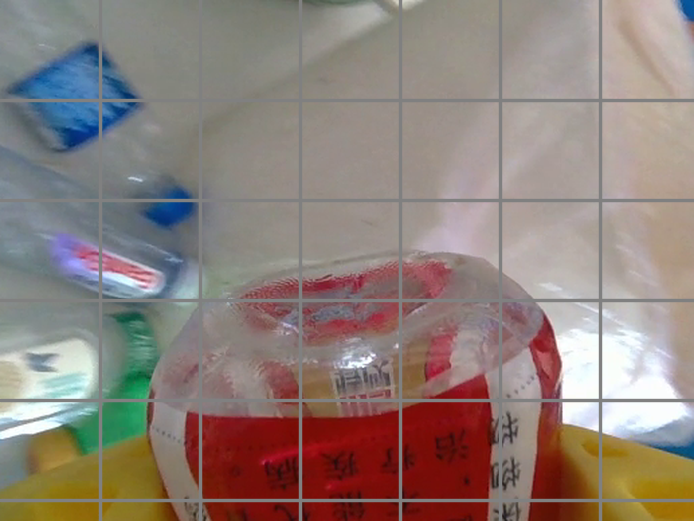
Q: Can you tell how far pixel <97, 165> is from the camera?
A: 30.9 cm
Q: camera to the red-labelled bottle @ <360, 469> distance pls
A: 5.9 cm
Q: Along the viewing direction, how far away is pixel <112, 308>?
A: 31.5 cm
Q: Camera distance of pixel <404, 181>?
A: 22.8 cm
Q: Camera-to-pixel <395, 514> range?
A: 6.0 cm
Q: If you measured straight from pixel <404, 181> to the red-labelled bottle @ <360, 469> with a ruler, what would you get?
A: 18.1 cm
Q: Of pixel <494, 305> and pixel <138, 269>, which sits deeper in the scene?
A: Pixel <138, 269>
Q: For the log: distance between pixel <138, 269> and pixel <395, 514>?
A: 27.3 cm
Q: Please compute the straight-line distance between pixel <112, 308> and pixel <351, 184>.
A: 16.5 cm
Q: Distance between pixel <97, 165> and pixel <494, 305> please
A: 29.4 cm
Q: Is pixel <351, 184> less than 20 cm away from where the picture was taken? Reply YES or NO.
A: NO
